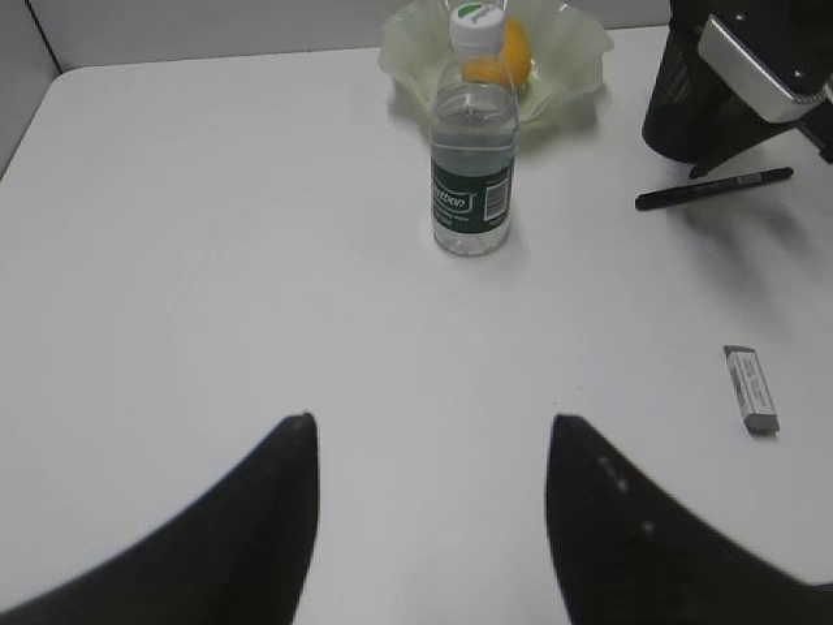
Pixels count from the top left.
**If I draw an arrow from the eraser to the gripper, does it point left or right?**
Left.

**When the eraser is pulled away from the bottle at 475,104, which side of the eraser goes first, right or left?**
Right.

